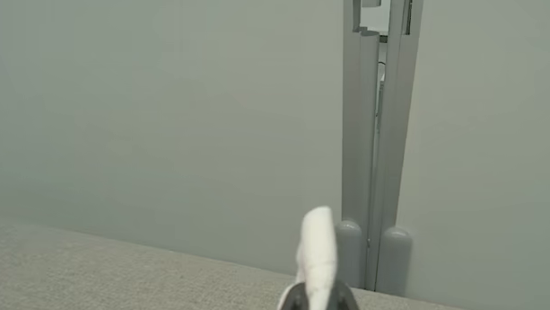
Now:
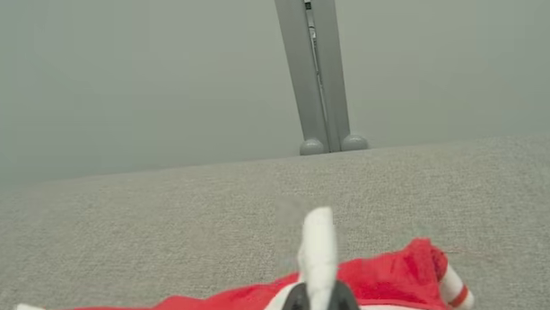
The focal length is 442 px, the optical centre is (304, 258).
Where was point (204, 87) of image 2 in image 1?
[242, 138]
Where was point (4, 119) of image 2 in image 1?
[23, 114]
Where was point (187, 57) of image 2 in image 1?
[231, 103]
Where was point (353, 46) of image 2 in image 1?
[422, 137]
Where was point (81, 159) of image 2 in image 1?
[95, 175]
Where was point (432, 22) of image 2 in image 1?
[525, 135]
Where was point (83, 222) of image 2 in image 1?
out of view
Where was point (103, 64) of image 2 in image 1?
[138, 86]
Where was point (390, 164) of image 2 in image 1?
out of view
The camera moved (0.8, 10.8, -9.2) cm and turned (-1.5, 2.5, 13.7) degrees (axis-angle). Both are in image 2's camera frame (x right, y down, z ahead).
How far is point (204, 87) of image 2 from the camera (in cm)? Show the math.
In image 1: (242, 138)
Lens distortion: small
With the camera's turn undone = (242, 138) rotated by (1.5, -2.5, -13.7) degrees = (193, 145)
Disparity in y = 145 − 87 = 58 px
Pixels from centre = 145 − 258 = -113 px
Depth = (focal length × move down − pixels from centre × move ahead) / disparity = (442 × 10.8 − (-113) × (-9.2)) / 58 = (4773.6 − 1039.6) / 58 = 3734 / 58 = 64.4 cm
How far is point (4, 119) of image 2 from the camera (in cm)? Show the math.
In image 1: (23, 114)
Lens distortion: too large to triangulate
Depth ≈ 72.4 cm
